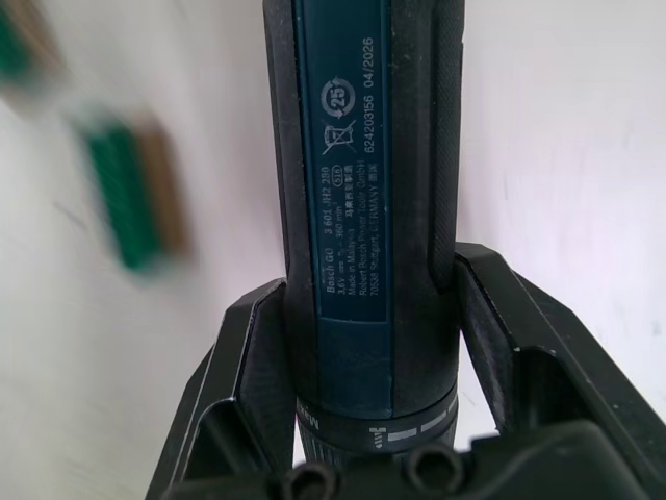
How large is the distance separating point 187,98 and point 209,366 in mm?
90

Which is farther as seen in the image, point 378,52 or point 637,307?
point 637,307

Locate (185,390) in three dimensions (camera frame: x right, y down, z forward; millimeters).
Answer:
(-25, 23, 67)

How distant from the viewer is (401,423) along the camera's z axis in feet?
0.269

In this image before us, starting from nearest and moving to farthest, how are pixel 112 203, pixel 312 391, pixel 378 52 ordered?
pixel 378 52 → pixel 312 391 → pixel 112 203

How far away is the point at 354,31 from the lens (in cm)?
6.2

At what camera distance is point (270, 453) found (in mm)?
69

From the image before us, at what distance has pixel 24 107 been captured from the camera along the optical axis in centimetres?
13.0

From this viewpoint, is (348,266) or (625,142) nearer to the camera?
(348,266)

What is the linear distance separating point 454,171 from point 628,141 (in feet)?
0.213

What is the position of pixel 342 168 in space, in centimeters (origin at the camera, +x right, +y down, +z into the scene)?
(0.1, -1.4, 6.8)

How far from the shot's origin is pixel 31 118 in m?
0.130

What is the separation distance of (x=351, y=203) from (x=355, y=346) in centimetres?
2.7

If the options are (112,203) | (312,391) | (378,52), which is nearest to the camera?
(378,52)

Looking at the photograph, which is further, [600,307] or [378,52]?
[600,307]

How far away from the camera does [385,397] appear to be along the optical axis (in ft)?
0.262

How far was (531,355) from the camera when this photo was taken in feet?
0.199

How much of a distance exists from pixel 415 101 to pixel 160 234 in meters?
0.102

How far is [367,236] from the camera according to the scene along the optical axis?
70mm

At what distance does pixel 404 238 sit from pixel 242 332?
1.32 inches

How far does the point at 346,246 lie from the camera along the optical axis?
71 mm

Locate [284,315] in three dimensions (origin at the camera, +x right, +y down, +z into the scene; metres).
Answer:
(-0.011, 0.014, 0.088)

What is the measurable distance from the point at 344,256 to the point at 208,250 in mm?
77
